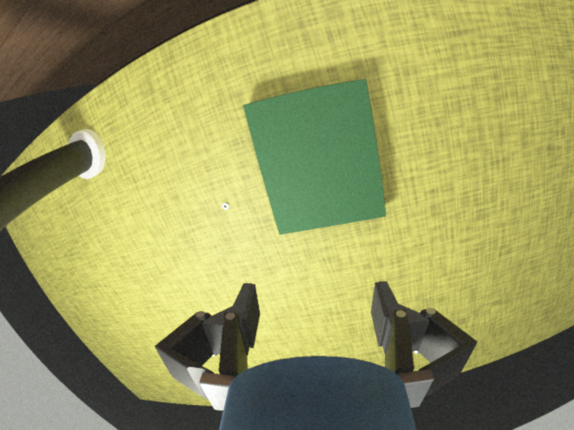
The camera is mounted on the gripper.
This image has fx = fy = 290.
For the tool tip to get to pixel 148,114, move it 26.0 cm left, 8.9 cm up and 29.6 cm forward.
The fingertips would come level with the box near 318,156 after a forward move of 25.1 cm.
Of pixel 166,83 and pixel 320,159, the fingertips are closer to pixel 320,159.
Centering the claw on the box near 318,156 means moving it 0.7 cm right and 1.9 cm up.
